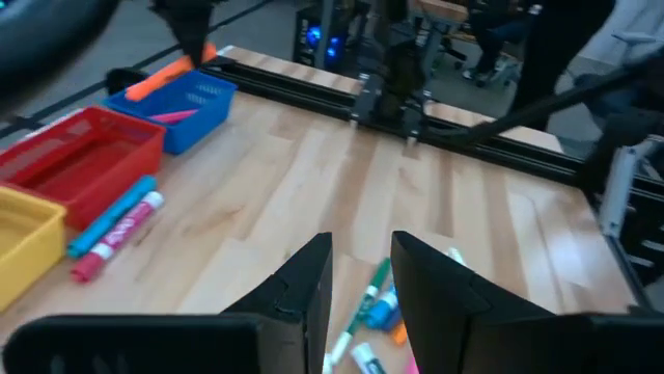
In the gripper's own frame, what is the left/right and up/down move toward the green marker seen at (371, 291)? A rough figure will do. right by 3 centimetres and down by 16 centimetres
How far to go forward till I'm level with the green marker seen at (371, 291)? A rough figure will do. about 20 centimetres
Measure the sideways offset of the blue marker seen at (81, 244) from the jaws. A rough figure will do. left by 26 centimetres
What horizontal-and-vertical displacement aligns the gripper with the red marker seen at (90, 264)? A rough figure will do. left by 24 centimetres and down by 12 centimetres
If the gripper moves 40 centimetres in the direction it points, is it still short of the red marker seen at (90, 264), or not? (Y/N) N
